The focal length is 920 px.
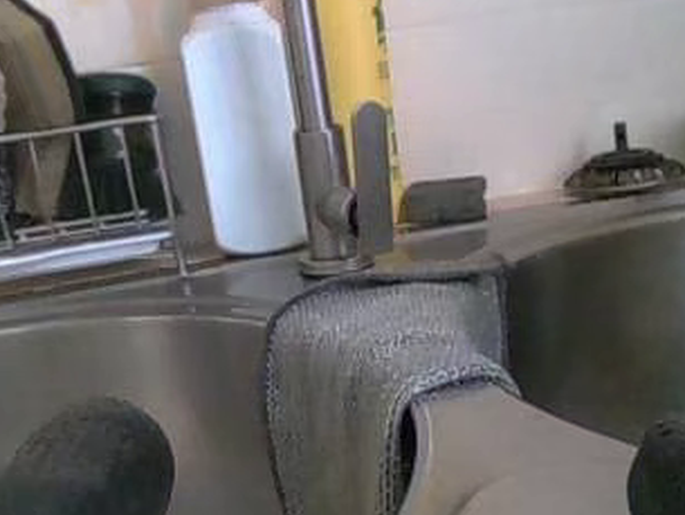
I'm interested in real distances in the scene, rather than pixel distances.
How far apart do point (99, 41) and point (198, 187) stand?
10.5cm

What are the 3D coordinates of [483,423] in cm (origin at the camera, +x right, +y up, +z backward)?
(3.8, -4.5, -24.2)

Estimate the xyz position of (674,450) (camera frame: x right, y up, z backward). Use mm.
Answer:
(34, -20, -93)

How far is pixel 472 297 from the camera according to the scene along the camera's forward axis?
0.404 metres

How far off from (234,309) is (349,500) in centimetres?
12.3

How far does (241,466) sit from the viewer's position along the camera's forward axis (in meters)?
0.422

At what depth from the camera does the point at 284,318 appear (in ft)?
1.327

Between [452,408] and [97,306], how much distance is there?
0.850ft

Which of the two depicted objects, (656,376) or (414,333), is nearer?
(414,333)

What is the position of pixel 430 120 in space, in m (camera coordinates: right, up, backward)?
(0.055, 0.086, -0.594)

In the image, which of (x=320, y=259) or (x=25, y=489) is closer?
(x=25, y=489)

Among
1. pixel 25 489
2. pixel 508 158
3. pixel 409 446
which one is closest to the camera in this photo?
pixel 25 489

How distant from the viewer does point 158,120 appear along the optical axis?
485 mm

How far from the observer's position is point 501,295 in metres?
0.427

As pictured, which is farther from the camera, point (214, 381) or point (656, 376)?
point (656, 376)

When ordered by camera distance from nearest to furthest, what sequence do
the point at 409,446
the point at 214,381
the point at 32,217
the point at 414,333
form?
the point at 409,446, the point at 414,333, the point at 214,381, the point at 32,217

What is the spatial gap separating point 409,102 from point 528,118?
3.21 inches

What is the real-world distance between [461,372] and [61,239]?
280 millimetres

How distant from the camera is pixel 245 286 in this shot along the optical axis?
46.6cm

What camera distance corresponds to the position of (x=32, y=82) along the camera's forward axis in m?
0.462

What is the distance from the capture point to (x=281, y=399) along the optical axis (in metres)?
0.394

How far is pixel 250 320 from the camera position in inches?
16.55

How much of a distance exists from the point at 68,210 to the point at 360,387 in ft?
0.782
